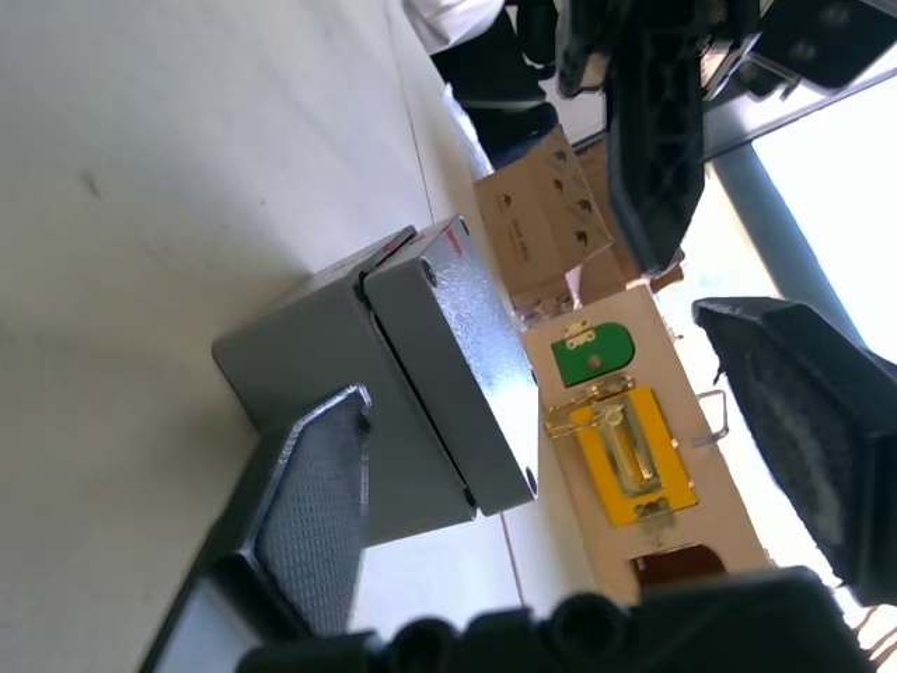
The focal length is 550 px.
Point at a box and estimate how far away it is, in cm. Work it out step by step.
Location: (543, 220)
Edges: (492, 247), (596, 204)
Size in the image = sqrt((596 - 492)^2 + (247 - 204)^2) = 113 px
Physical size: about 10.8 cm
Depth = focal length * physical size / size in the image = 550 * 10.8 / 113 = 52.6 cm
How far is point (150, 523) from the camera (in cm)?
8.7
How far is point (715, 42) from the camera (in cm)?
16.2
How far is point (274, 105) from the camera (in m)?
0.18
